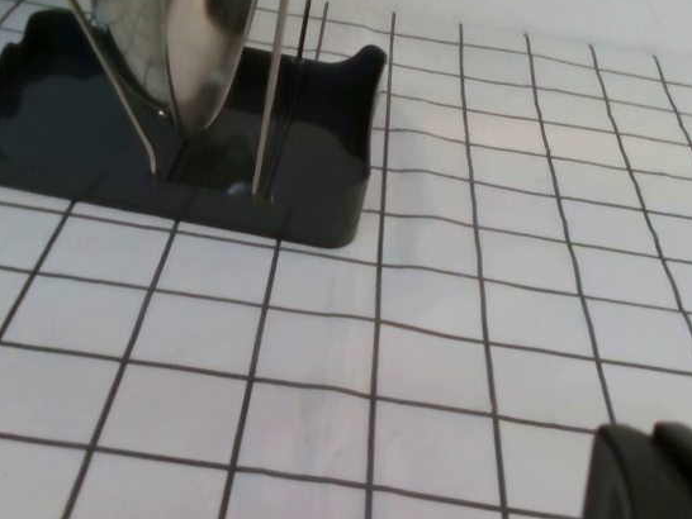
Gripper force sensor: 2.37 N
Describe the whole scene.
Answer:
A white surface marked with dark, slightly wavy grid lines fills most of the view. At the upper left is a black tray with thin metal rods and shiny, rounded metal pieces standing in it. Dark gripper tips poke in at the bottom right corner.
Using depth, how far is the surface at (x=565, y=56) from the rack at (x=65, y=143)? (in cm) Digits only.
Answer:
34.4
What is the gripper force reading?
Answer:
2.37 N
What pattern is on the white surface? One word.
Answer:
Grid
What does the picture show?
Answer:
A black tray holding shiny metal items sits on a white surface with a dark grid, with part of a dark gripper at the lower right.
